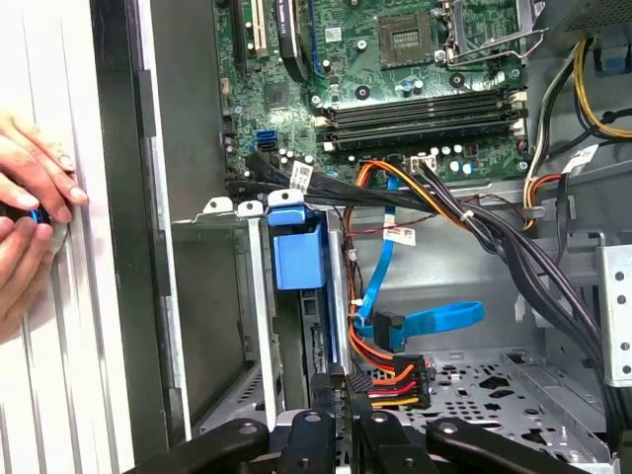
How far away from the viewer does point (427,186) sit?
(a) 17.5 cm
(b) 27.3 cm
(b)
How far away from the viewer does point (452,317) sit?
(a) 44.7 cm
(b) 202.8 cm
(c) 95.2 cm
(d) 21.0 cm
(d)
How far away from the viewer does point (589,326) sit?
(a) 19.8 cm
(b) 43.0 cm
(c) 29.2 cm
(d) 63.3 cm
(a)
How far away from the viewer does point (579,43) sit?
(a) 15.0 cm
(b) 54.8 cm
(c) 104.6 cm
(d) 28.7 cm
(d)
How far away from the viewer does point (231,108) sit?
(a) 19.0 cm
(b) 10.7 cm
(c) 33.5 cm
(c)
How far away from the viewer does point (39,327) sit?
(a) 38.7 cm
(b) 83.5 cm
(a)
